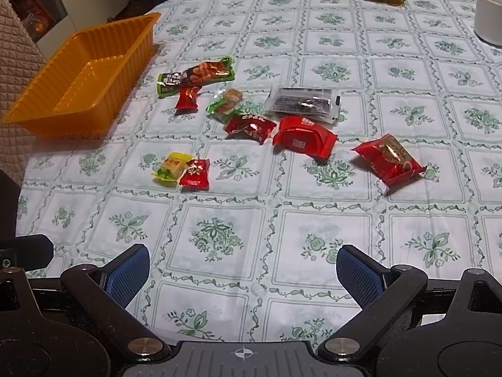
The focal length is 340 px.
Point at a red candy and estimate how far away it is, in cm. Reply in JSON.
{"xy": [195, 177], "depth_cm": 35.2}
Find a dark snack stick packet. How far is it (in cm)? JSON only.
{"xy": [210, 71], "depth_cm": 46.9}
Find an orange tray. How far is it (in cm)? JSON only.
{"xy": [77, 93], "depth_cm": 55.0}
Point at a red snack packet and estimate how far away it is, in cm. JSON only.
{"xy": [387, 156], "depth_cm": 30.5}
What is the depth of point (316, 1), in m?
0.609
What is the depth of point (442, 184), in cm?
29.8
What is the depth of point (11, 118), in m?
0.434
